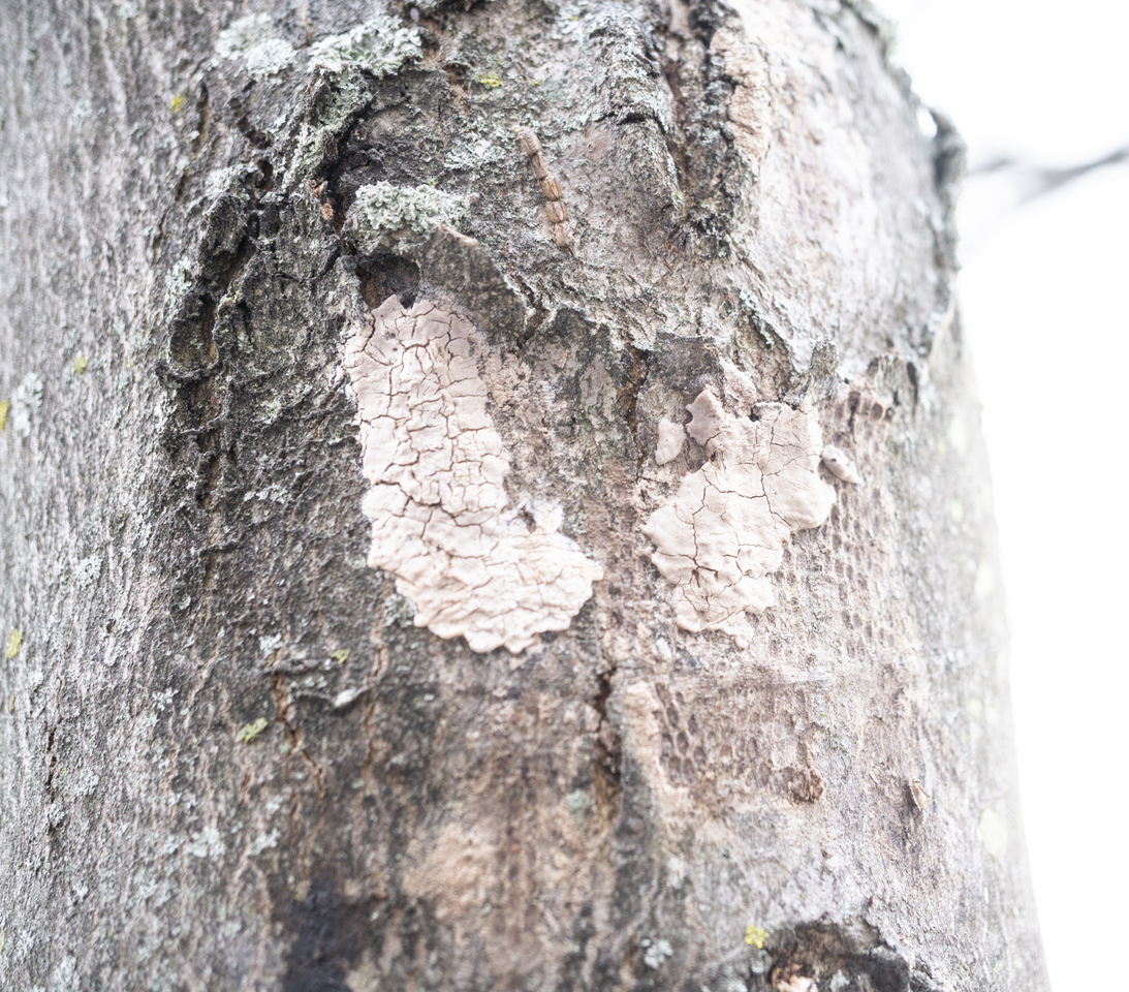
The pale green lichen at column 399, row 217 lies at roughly 3.3 inches from the camera.
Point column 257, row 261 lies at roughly 3.5 inches from the camera.
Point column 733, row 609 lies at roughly 3.3 inches from the camera.
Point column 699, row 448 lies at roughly 3.4 inches from the camera.
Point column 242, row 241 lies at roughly 3.5 inches from the camera.
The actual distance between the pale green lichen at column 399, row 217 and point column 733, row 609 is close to 1.8 inches.
